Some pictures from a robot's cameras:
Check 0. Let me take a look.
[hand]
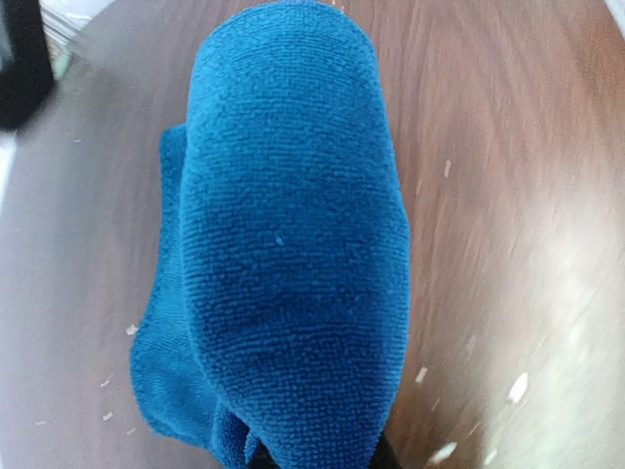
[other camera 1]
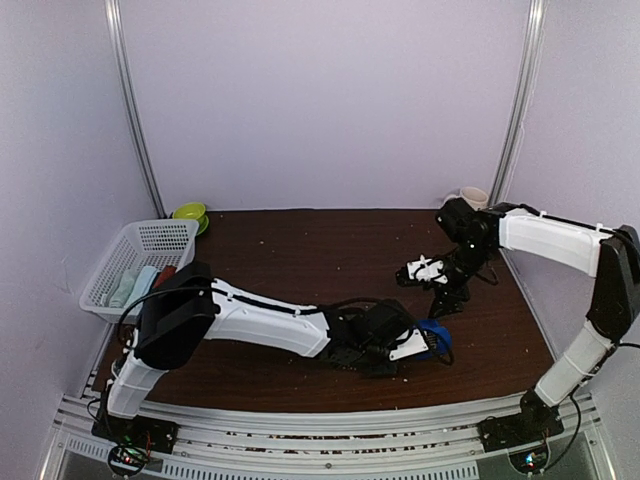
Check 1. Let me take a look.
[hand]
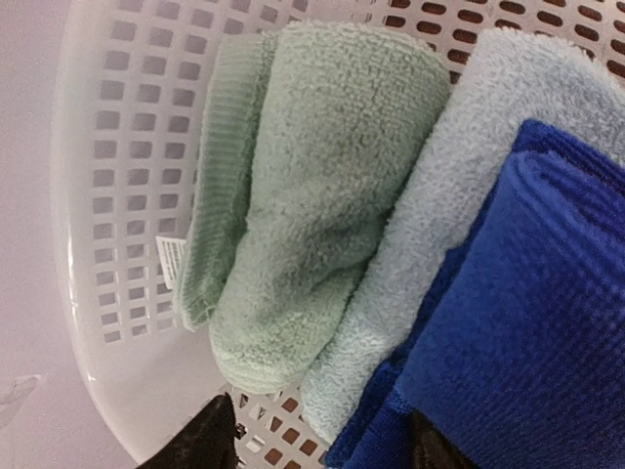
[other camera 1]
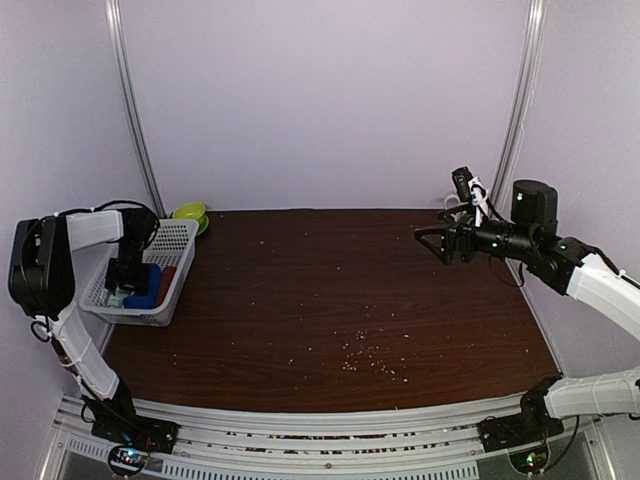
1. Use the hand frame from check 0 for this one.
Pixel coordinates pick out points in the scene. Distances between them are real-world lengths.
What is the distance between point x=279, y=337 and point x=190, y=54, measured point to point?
0.202 m
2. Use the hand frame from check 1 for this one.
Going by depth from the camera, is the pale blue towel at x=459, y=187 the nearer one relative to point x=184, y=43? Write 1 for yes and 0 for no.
1
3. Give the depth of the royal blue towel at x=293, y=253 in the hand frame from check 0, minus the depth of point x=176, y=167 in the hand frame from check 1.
-0.055 m
